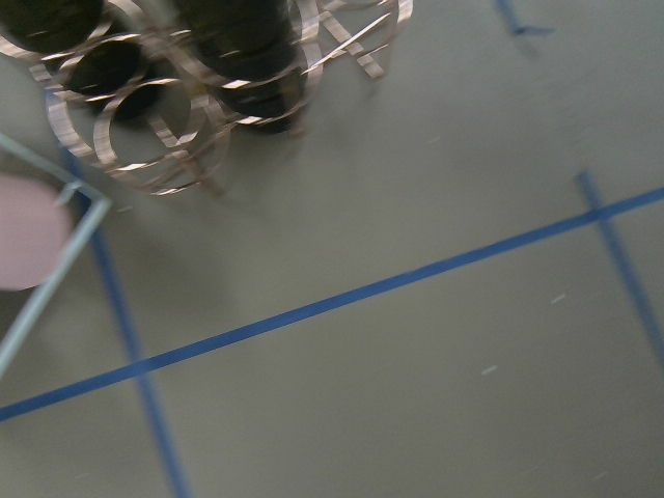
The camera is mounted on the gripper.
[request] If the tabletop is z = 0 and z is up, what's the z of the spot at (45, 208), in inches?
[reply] Approximately 2.9in.
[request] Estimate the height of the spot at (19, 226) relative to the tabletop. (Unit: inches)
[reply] Approximately 3.5in.
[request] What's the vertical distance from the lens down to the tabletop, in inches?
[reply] Approximately 15.3in.
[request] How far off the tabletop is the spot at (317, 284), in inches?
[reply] Approximately 0.0in.
